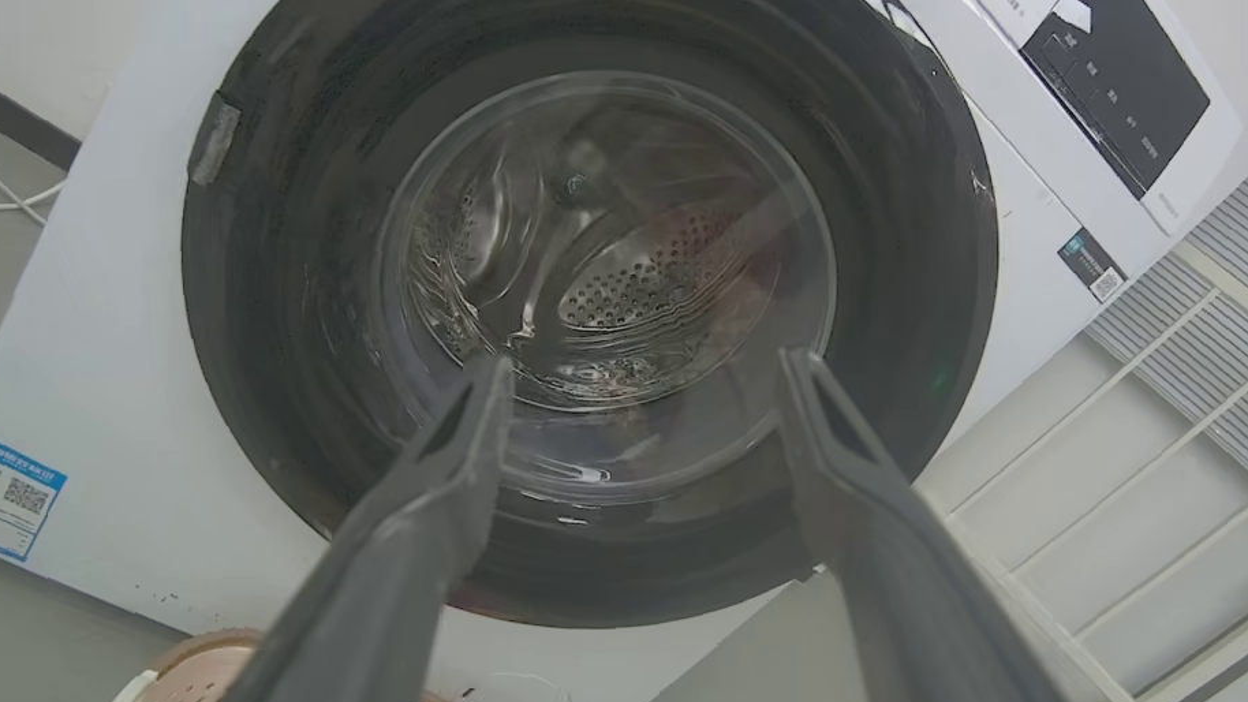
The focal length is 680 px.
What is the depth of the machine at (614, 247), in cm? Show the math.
Physical size ~ 60.5 cm
Endpoints: (135, 48), (992, 404)
Size in pixels = sqrt((992 - 135)**2 + (404 - 48)**2) = 928 px
Depth = focal length * physical size / size in pixels = 680 * 60.5 / 928 = 44.3 cm
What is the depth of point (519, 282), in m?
0.502
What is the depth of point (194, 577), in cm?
53.5
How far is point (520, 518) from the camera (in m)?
0.488
